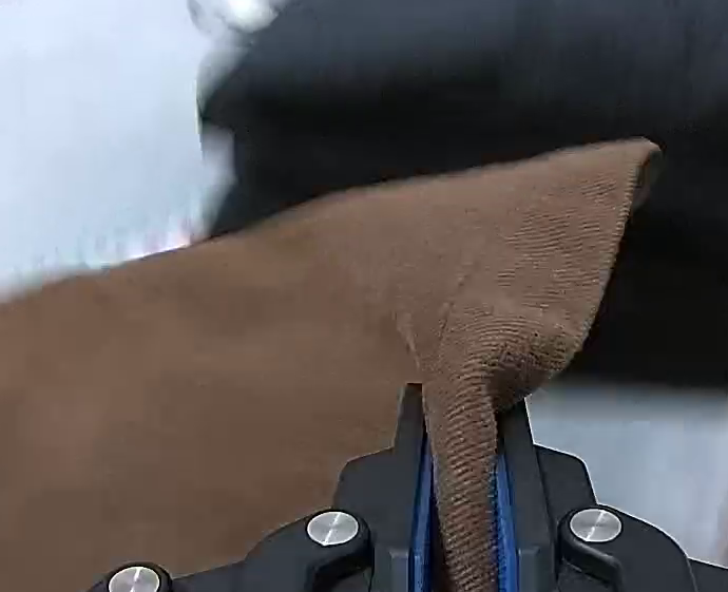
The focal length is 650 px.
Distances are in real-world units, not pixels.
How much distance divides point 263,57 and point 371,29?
5.4 centimetres

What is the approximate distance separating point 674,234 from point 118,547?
259 millimetres

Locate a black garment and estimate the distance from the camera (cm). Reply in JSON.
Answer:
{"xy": [550, 104], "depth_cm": 24.9}

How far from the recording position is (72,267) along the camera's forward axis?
491 millimetres

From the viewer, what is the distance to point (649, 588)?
6.5cm

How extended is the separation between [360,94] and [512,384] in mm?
198

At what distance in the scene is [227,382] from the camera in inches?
9.65

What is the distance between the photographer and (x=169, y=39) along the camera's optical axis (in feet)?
2.659

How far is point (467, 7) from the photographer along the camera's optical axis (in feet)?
0.892

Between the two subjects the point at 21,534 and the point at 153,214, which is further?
the point at 153,214

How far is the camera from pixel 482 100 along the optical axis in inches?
10.25

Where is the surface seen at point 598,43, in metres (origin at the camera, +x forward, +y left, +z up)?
(0.241, -0.095, 0.103)

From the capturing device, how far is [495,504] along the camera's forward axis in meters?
0.089

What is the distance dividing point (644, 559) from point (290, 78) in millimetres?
261

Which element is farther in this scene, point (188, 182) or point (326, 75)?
point (188, 182)

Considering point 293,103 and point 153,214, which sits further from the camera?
point 153,214

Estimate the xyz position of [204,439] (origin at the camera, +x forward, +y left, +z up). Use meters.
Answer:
(0.235, 0.060, -0.054)

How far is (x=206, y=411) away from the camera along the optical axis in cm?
24.1

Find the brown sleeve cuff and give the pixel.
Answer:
(518, 253)
